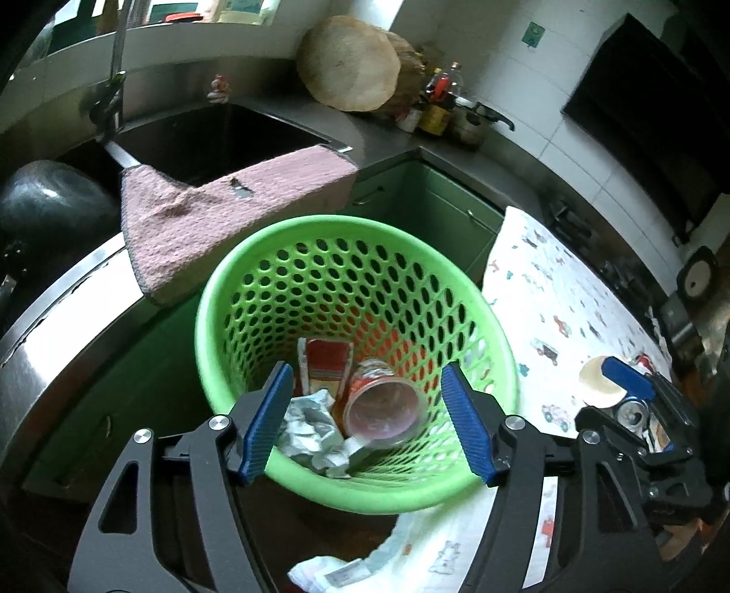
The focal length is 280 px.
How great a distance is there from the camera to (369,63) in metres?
0.57

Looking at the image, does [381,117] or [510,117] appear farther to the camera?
[510,117]

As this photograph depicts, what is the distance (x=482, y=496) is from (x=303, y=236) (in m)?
0.28

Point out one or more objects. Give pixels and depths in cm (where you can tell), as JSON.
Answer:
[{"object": "red-labelled plastic cup", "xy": [383, 402], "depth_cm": 29.0}, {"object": "red carton", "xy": [326, 365], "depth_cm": 31.1}, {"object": "green basket", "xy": [356, 361]}]

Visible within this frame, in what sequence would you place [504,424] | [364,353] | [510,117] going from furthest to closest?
[510,117]
[364,353]
[504,424]

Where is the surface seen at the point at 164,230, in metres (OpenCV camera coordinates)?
(-0.204, -0.065, 0.224)

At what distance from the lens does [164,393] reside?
256 millimetres

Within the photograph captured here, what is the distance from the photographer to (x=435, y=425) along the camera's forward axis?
27.7cm

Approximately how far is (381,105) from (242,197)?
0.55 m

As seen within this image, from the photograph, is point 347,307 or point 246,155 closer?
point 347,307

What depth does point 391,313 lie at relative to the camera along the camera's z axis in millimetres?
362

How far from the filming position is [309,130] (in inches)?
19.89

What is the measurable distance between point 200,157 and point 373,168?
423 mm

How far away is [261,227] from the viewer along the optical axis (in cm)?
29.1

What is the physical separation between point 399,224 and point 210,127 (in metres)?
0.63

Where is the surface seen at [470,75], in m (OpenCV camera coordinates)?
(0.438, -0.942, 0.875)

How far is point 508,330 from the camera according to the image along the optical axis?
299 millimetres

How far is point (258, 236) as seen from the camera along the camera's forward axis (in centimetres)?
22.7
